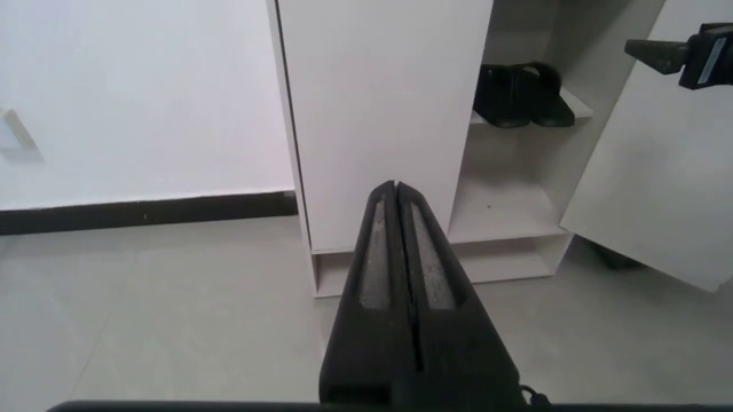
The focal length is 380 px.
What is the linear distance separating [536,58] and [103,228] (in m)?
0.906

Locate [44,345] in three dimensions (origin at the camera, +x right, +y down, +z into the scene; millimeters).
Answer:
(-520, 216, 607)

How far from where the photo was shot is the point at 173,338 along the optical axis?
2.022 ft

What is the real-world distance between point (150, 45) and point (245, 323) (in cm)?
47.9

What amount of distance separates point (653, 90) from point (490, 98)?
0.631 feet

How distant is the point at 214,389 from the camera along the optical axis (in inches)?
22.00

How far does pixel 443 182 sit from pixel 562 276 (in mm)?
373

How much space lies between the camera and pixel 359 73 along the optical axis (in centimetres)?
41.0

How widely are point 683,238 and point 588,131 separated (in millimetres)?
201

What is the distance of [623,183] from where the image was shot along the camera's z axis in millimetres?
522

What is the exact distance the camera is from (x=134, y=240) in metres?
0.756

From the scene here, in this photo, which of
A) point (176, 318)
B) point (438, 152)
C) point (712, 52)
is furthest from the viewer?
point (176, 318)

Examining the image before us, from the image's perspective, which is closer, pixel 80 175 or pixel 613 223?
pixel 613 223

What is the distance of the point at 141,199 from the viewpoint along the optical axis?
752mm

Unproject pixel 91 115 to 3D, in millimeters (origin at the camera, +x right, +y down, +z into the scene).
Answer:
(-471, -170, 644)

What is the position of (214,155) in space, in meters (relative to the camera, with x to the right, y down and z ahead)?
(-0.283, -0.111, 0.715)

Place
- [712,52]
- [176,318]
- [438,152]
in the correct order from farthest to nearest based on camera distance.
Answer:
[176,318] > [438,152] > [712,52]

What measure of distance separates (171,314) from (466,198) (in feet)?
1.832

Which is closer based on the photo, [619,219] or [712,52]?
[712,52]

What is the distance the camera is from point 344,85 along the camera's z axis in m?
0.416

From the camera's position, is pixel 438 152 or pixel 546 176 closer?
pixel 438 152

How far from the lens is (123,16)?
56.3cm

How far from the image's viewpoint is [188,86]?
633 mm
